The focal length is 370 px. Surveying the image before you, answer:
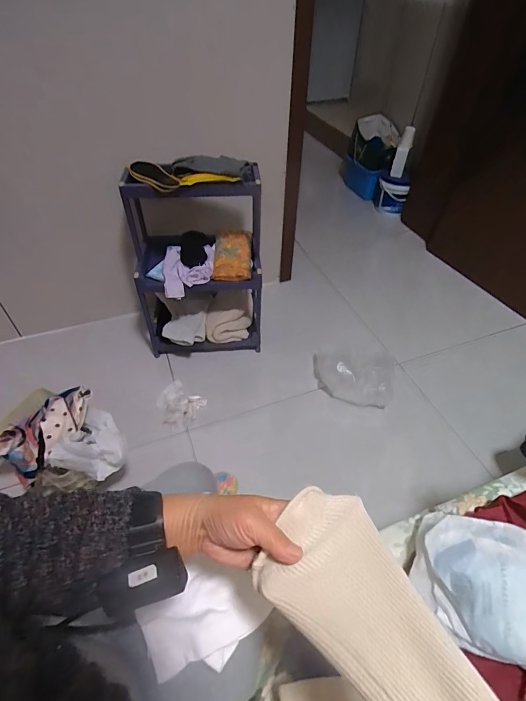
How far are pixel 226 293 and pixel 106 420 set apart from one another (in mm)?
571

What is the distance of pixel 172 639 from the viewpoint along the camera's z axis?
0.392 meters

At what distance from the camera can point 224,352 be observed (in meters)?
1.361

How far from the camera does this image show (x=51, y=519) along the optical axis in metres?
0.329

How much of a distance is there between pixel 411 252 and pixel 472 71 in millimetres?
700

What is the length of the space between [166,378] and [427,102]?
5.435 ft

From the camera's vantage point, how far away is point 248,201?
1056 millimetres

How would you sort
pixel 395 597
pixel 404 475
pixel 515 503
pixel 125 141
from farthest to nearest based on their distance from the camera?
pixel 404 475 → pixel 125 141 → pixel 515 503 → pixel 395 597

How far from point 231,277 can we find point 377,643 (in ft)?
3.155

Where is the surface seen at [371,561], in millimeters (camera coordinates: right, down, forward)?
(91, 177, 313)

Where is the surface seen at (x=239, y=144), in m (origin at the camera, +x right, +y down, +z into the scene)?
(-0.066, -0.565, 1.028)

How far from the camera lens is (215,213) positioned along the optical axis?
1122mm

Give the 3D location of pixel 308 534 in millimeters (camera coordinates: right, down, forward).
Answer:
(41, 168, 343)

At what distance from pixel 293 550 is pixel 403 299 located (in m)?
1.591

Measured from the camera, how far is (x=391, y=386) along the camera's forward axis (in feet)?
3.821

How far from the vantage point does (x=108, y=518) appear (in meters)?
0.339

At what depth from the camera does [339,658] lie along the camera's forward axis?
10.71 inches

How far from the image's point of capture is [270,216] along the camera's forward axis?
4.590 feet

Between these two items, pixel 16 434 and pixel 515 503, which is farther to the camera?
pixel 16 434

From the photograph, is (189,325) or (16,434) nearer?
(16,434)

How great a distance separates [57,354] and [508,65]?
1.817 m

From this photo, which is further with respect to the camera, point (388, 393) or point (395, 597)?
point (388, 393)

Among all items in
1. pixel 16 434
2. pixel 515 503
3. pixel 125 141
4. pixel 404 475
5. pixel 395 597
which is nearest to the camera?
pixel 395 597
